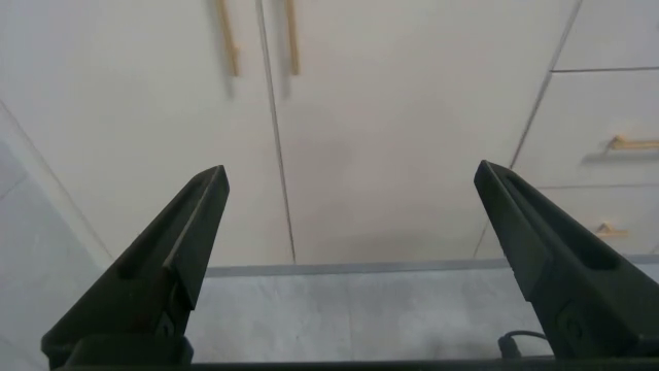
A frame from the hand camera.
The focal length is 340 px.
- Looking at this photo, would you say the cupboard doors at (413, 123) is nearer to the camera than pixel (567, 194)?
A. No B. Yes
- B.
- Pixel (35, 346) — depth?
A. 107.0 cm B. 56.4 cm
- B.
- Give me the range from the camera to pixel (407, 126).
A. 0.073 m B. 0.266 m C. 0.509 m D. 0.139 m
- C.
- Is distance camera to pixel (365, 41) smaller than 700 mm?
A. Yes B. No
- A.
